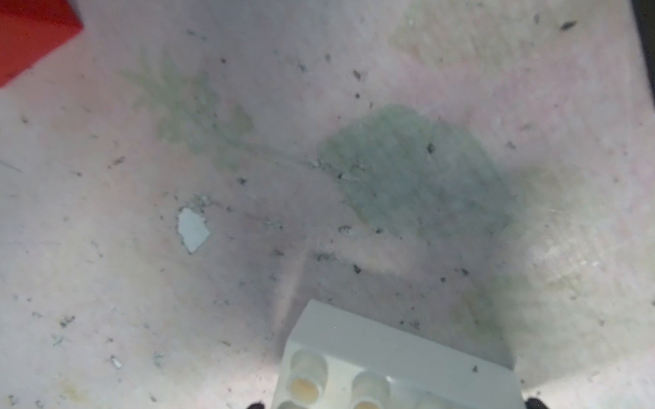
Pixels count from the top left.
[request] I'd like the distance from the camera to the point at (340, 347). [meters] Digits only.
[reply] 0.087
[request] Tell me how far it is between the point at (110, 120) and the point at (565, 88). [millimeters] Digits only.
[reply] 116
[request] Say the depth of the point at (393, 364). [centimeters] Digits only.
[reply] 8.5
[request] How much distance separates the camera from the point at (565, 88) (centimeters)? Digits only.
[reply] 7.0
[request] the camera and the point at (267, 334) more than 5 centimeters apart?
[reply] Yep.
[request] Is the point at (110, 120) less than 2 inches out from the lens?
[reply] Nope.
